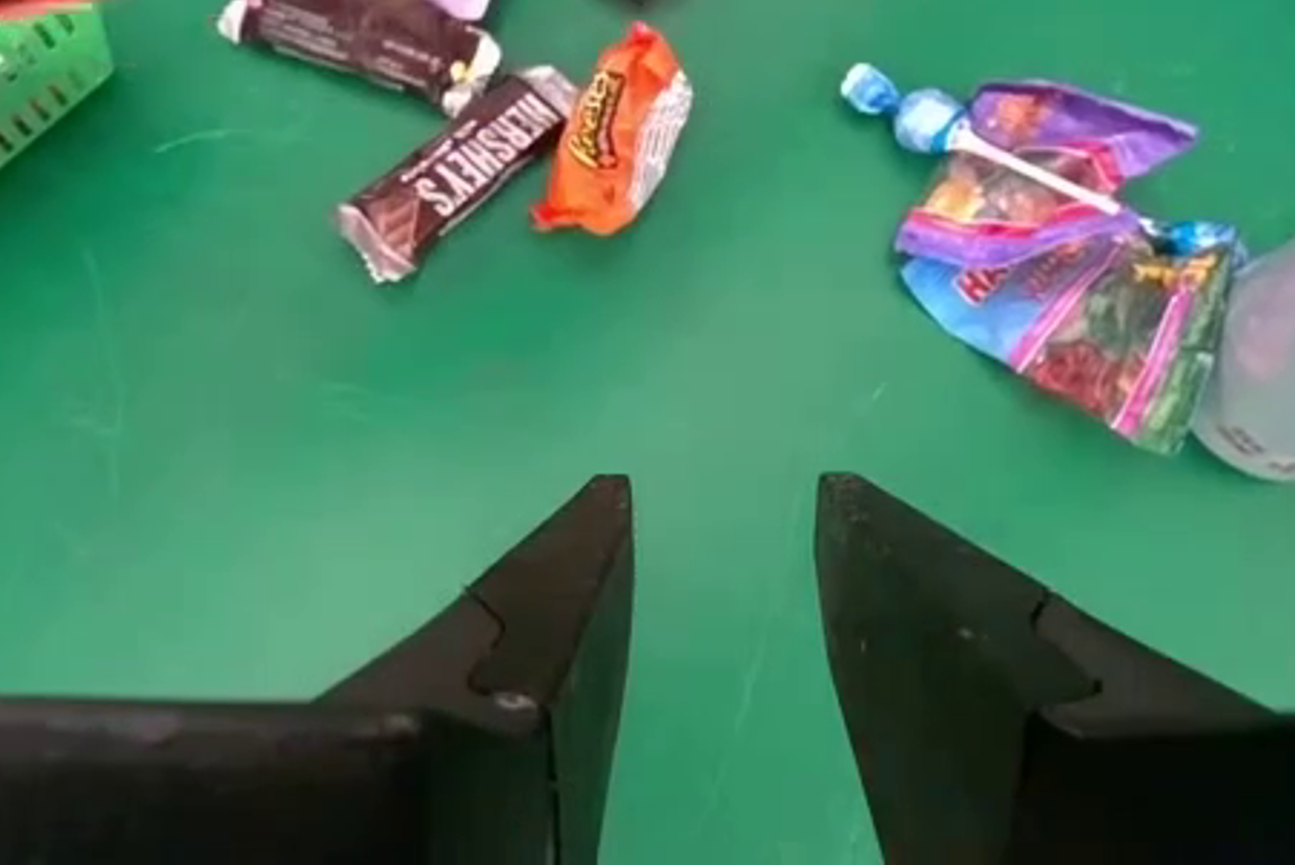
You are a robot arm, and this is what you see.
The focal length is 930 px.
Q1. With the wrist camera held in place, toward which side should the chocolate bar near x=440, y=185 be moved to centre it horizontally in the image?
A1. right

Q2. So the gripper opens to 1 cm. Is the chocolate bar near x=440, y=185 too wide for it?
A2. yes

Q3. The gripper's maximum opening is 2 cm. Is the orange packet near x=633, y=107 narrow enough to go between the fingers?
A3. no

